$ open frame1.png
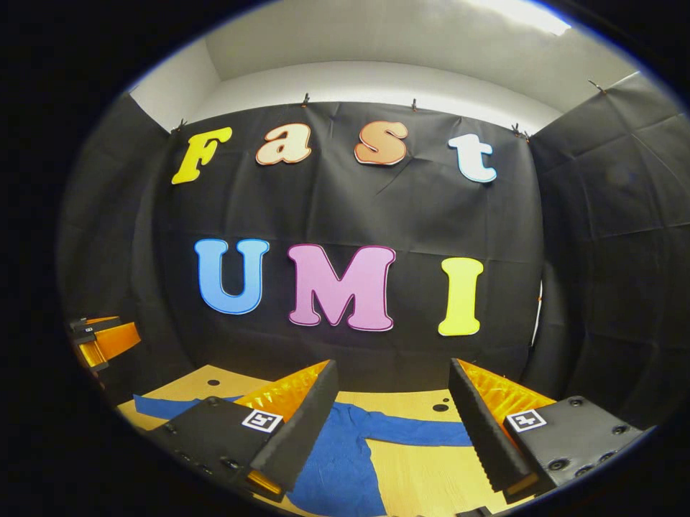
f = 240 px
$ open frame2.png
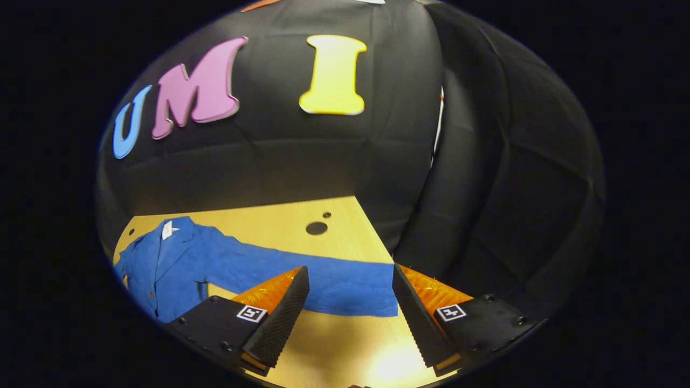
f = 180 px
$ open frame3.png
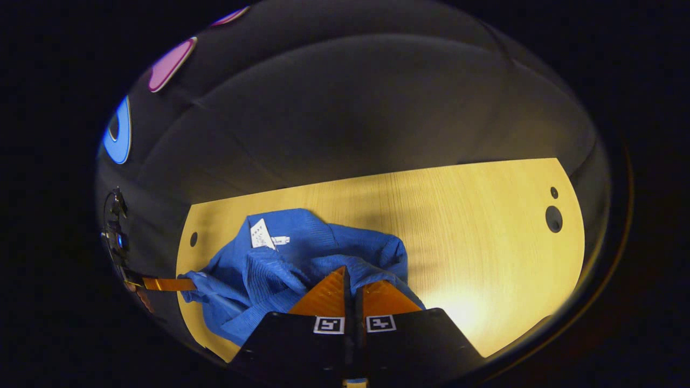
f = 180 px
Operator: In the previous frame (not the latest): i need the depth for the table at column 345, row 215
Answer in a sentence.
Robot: Relative to the camera, the table at column 345, row 215 sits at a depth of 49.1 cm.
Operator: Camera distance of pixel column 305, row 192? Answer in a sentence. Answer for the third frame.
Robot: Pixel column 305, row 192 is at a depth of 34.3 cm.
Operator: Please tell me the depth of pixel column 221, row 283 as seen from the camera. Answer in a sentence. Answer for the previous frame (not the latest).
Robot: The camera is separated from pixel column 221, row 283 by 23.7 cm.
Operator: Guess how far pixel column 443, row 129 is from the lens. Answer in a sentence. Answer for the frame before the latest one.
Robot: The image puts pixel column 443, row 129 at a depth of 47.9 cm.
